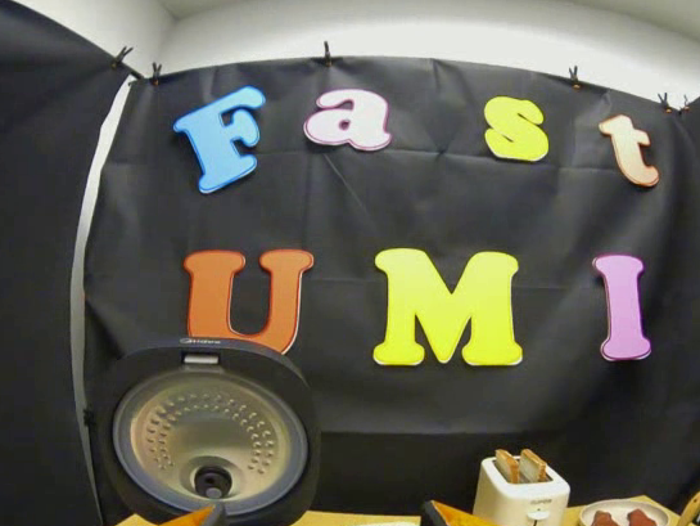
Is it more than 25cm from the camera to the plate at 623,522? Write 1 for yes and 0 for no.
1
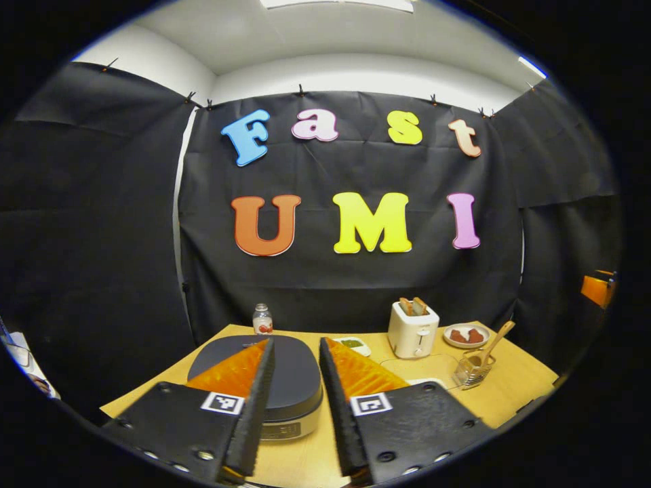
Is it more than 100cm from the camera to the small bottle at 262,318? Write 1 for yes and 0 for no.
0
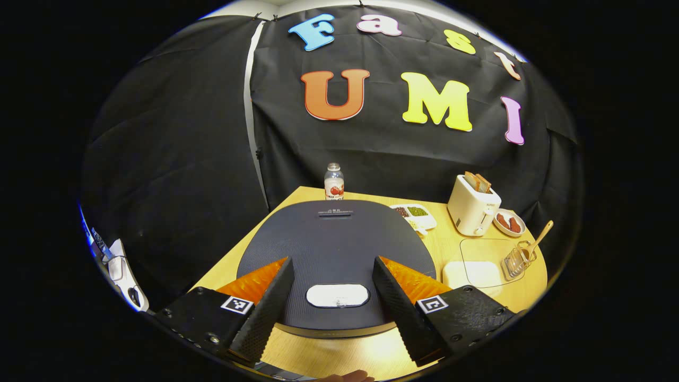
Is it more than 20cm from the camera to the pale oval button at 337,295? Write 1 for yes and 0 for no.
0
